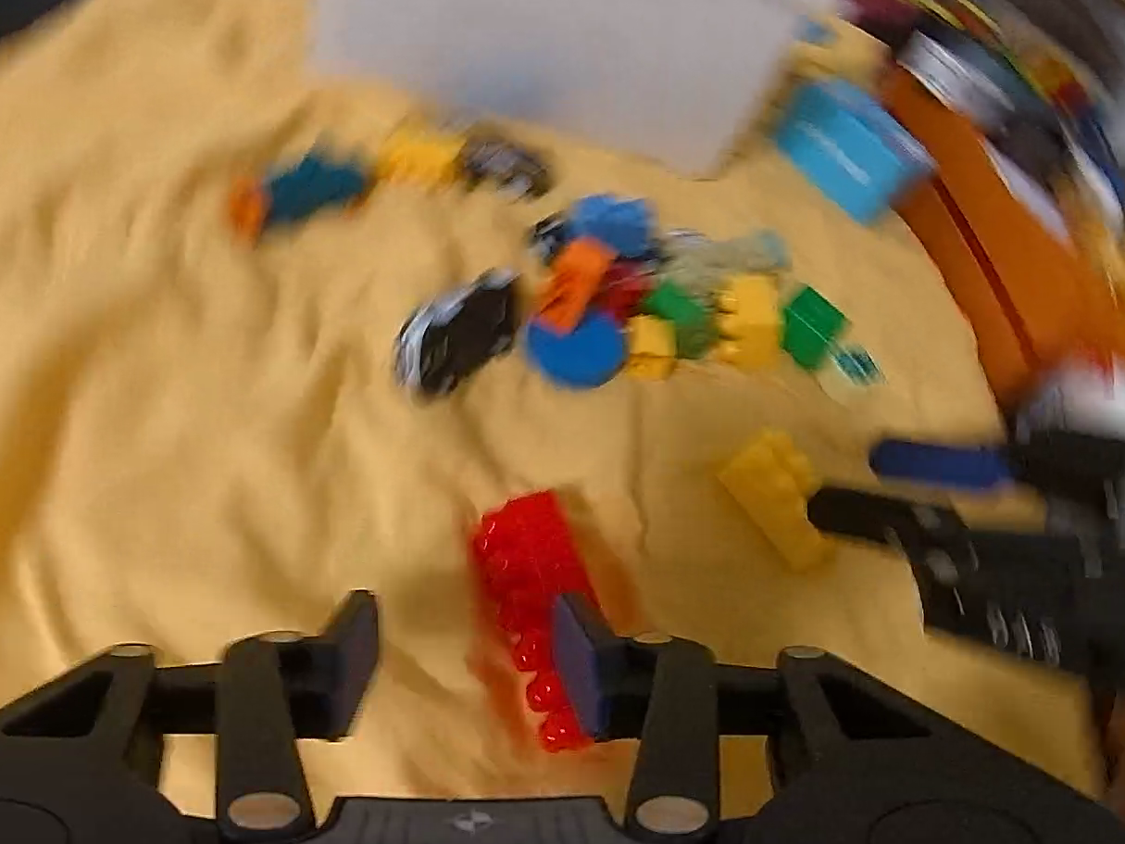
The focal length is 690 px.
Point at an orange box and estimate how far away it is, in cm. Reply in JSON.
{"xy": [582, 262], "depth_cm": 23.9}
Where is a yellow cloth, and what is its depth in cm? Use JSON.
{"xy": [31, 422], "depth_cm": 18.1}
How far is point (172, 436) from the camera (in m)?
0.196
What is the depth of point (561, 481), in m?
0.229
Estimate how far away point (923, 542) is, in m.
0.157
